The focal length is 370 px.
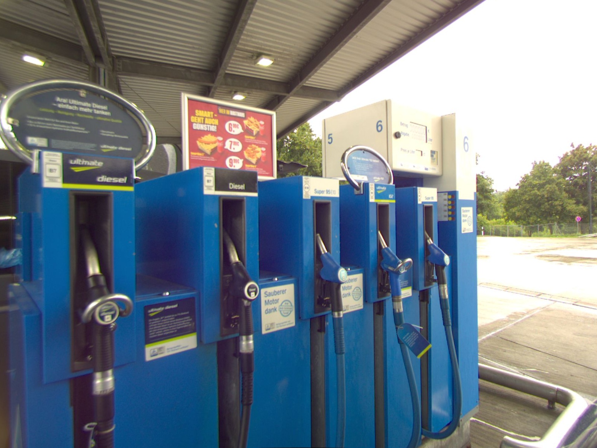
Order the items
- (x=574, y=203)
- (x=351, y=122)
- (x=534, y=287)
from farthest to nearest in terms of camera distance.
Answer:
(x=574, y=203) > (x=534, y=287) > (x=351, y=122)

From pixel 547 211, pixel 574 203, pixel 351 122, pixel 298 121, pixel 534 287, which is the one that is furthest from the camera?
pixel 547 211

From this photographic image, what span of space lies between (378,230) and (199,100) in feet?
4.18

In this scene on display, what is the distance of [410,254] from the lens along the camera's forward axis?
16891 millimetres

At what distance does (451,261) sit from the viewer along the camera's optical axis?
1381 cm

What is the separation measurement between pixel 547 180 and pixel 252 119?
191ft

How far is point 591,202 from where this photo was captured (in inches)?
1911

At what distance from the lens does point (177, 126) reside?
1038mm

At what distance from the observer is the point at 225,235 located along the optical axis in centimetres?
187

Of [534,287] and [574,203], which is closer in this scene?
[534,287]

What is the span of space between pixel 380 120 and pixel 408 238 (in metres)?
30.2

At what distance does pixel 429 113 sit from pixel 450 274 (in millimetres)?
9120

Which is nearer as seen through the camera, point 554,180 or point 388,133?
point 388,133

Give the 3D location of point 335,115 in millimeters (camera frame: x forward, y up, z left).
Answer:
(2241, 636, -225)

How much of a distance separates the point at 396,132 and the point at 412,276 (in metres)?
8.87

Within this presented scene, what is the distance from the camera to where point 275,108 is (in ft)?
5.53

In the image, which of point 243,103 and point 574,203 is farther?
point 574,203

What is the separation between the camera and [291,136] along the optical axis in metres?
1.61

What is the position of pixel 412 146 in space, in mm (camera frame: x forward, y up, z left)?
(1732, 352, -541)

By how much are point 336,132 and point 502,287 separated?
7.93 meters

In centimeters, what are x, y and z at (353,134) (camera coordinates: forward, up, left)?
(206, 48, -31)

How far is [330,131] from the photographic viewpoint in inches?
87.2

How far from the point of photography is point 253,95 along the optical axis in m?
1.36
